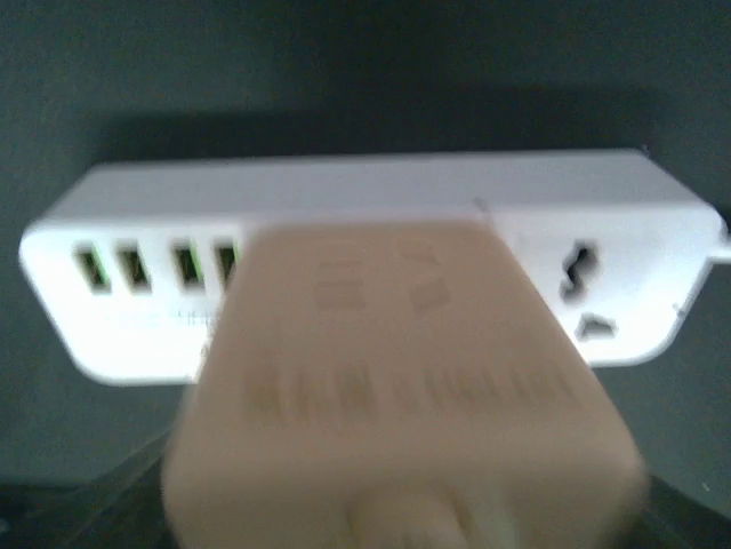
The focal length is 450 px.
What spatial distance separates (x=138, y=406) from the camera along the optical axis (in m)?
0.18

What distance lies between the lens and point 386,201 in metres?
0.10

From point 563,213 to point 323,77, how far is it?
0.06m

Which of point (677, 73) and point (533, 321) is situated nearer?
point (533, 321)

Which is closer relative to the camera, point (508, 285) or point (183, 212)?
point (508, 285)

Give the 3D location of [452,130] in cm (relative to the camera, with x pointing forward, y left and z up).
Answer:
(11.5, -2.4, 3.7)

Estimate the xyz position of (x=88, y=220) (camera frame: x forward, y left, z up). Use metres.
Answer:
(0.094, 0.058, 0.012)

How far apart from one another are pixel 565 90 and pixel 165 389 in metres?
0.17

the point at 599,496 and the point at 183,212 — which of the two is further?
the point at 183,212

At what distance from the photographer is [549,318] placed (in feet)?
0.21

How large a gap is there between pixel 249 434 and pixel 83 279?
0.253 feet

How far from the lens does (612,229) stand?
0.316 ft

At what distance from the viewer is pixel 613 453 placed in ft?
0.16

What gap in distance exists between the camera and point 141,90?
107 mm

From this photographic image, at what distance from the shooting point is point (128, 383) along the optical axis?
0.552 feet

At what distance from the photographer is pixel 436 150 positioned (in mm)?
118

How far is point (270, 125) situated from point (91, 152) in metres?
0.05

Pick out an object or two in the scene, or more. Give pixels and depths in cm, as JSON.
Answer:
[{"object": "long white plastic power strip", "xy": [366, 189], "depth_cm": 9.9}]
